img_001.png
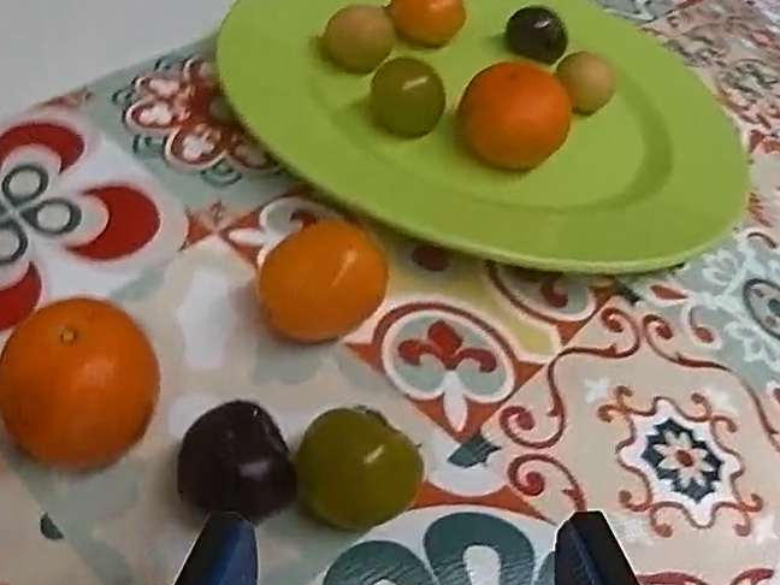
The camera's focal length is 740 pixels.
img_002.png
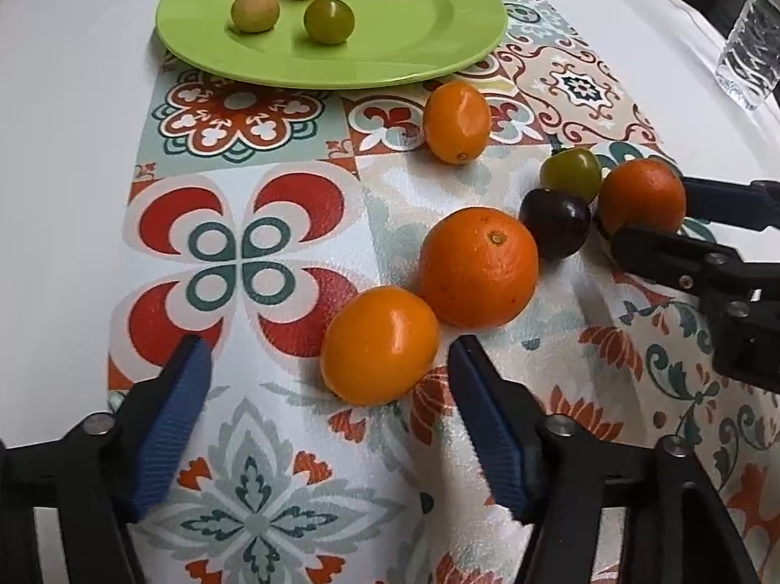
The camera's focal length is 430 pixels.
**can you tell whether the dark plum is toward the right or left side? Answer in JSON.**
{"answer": "right"}

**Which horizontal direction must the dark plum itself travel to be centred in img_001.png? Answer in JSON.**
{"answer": "right"}

